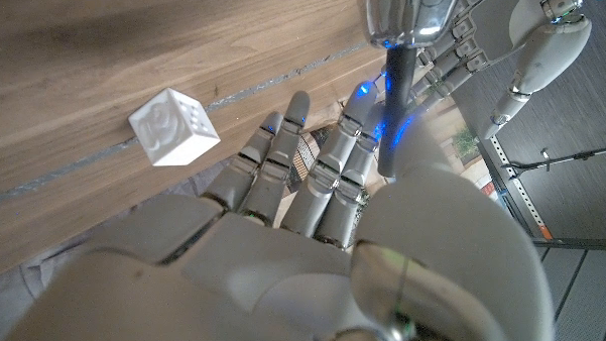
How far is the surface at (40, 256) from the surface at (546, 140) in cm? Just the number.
224.4

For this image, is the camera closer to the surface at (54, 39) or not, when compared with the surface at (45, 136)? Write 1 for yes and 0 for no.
1

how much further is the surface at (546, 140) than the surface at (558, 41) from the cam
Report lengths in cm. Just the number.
118.4

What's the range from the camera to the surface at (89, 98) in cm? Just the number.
18.4

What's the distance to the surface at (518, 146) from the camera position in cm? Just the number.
150.8

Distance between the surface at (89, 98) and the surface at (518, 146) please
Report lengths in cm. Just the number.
211.6

